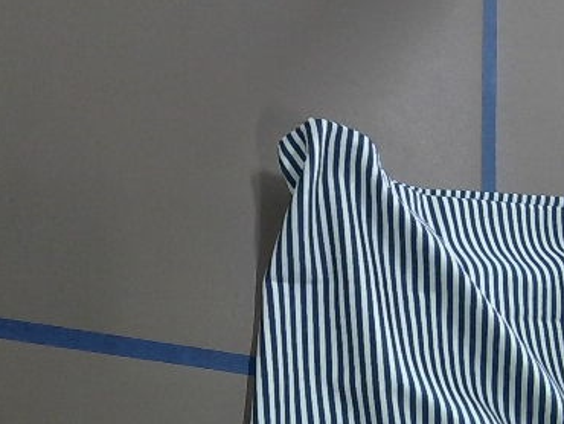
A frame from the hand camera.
Quick one: depth of pixel (148, 389) in centimeters? Digits only.
34.3

Distance of pixel (426, 223) from the lens in centimeters? Digits only.
40.7

Where along the depth axis is pixel (301, 249), counting from the camera in centimeters? Digits only.
38.4

